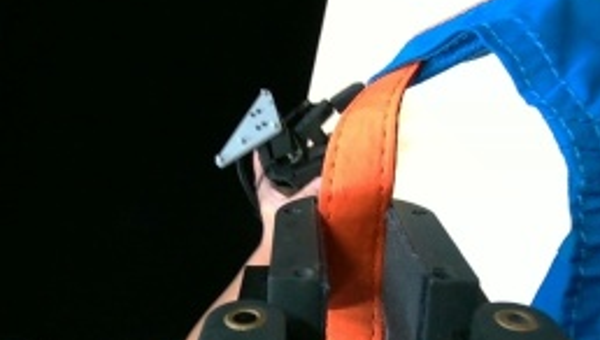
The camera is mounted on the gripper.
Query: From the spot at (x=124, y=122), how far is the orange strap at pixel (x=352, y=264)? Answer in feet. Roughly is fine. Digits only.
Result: 4
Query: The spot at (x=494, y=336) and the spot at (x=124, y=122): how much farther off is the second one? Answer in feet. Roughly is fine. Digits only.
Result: 4
